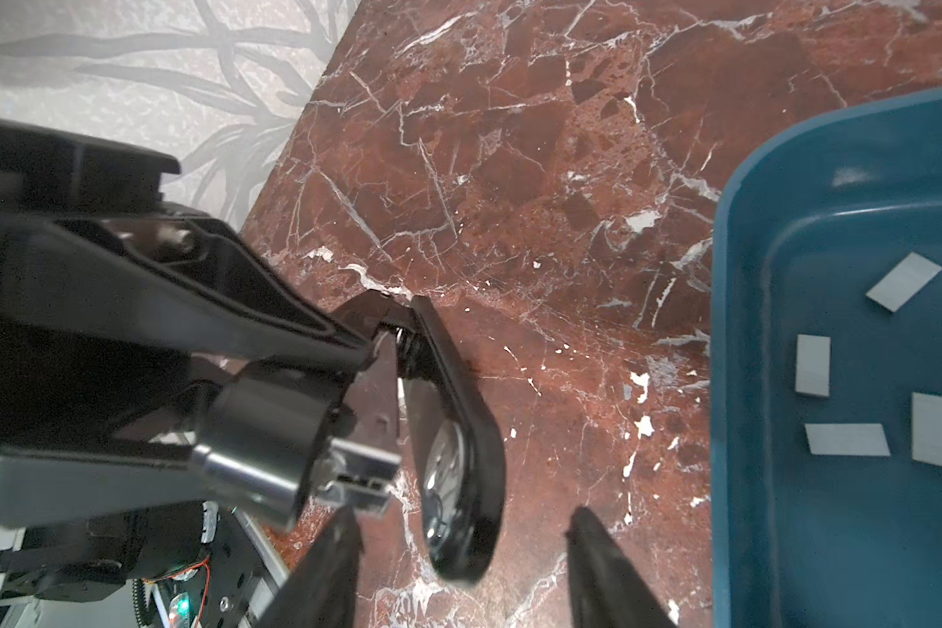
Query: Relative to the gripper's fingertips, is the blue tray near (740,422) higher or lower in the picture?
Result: higher
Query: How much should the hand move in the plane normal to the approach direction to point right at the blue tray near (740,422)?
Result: right: 12.7 cm / down: 5.4 cm
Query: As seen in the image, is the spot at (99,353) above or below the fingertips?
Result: above
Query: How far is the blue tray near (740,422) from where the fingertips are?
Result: approx. 16.1 cm
